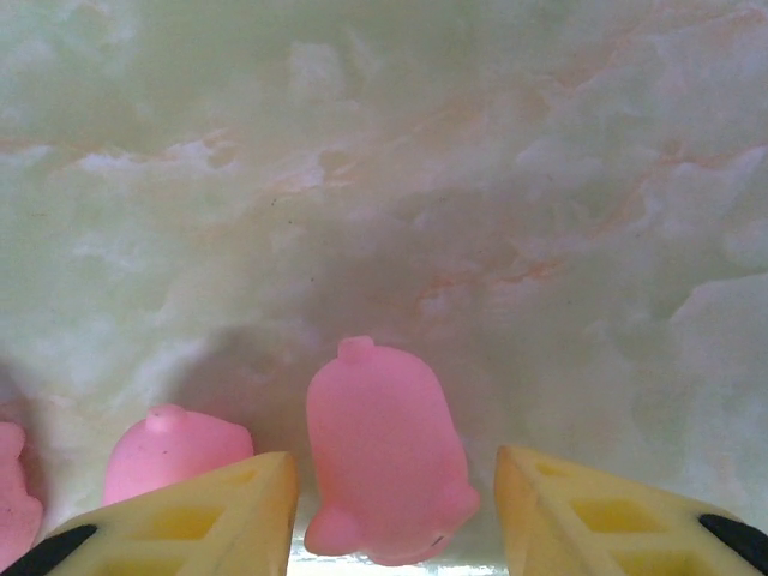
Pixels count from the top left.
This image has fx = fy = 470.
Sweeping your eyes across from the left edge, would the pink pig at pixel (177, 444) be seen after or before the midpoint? before
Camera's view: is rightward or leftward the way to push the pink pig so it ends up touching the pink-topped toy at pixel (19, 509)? leftward
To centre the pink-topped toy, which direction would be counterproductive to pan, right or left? right
